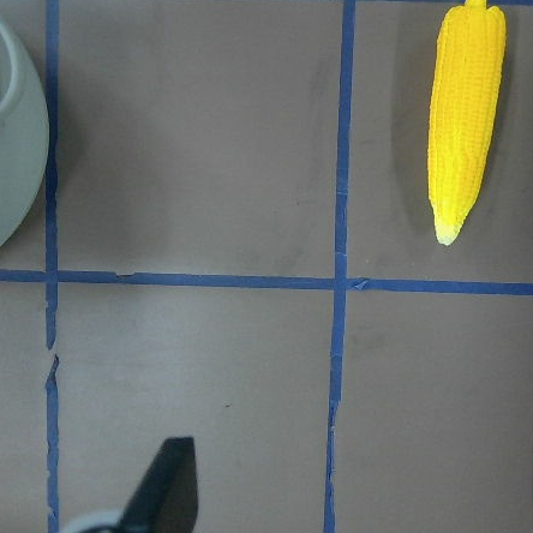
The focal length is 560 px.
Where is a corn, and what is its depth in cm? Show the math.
Location: (471, 37)
Edges: (430, 115), (492, 124)
Size in the image = sqrt((492 - 430)^2 + (124 - 115)^2) = 63 px
Physical size ≈ 4.6 cm
Distance = focal length * physical size / size in the image = 560 * 4.6 / 63 = 40.9 cm
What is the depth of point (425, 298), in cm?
46.9
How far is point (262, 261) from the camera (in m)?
0.47
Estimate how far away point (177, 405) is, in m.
0.48
